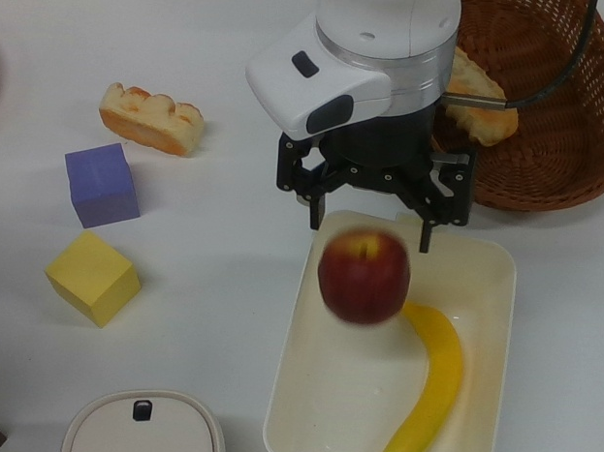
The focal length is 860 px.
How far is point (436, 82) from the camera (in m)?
0.53
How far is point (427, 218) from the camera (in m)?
0.65
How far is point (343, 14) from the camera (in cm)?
49.2
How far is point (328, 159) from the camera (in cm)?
63.0
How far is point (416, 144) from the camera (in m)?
0.58
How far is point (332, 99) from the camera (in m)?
0.51
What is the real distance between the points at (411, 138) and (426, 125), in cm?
1.3
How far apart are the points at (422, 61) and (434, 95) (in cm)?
3.7
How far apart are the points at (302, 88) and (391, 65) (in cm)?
5.3
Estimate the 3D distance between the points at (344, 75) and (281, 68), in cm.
4.2
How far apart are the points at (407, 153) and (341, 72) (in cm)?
9.3
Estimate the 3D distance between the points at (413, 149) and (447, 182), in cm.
4.9
